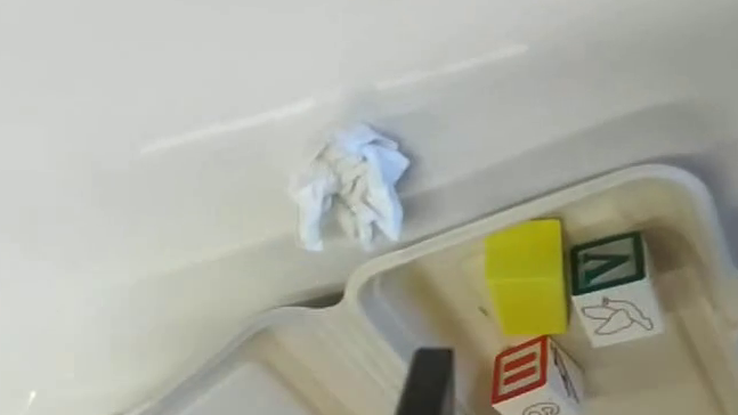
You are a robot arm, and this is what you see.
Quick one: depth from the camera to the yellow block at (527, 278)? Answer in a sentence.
The depth of the yellow block at (527, 278) is 323 mm.
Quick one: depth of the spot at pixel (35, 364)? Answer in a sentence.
The depth of the spot at pixel (35, 364) is 429 mm.
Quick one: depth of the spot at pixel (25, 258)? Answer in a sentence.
The depth of the spot at pixel (25, 258) is 383 mm.
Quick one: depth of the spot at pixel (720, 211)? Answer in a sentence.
The depth of the spot at pixel (720, 211) is 314 mm.
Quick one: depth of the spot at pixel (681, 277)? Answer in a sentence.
The depth of the spot at pixel (681, 277) is 335 mm.
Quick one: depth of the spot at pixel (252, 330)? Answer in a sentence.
The depth of the spot at pixel (252, 330) is 330 mm.
